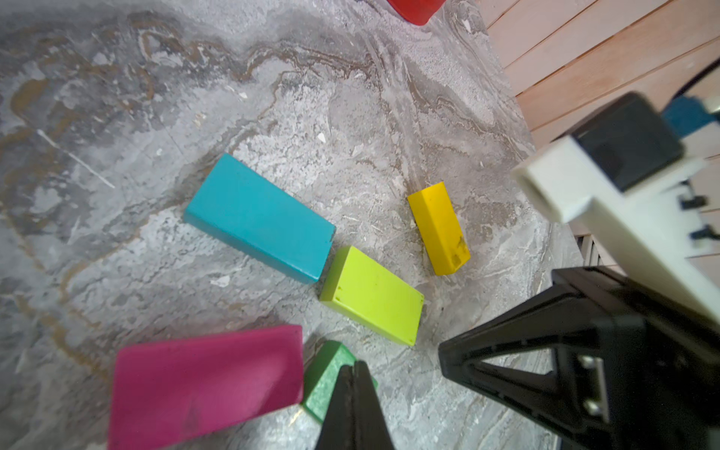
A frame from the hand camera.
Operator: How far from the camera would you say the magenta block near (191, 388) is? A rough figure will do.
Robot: 83 mm.
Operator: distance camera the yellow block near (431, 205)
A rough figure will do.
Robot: 176 mm.
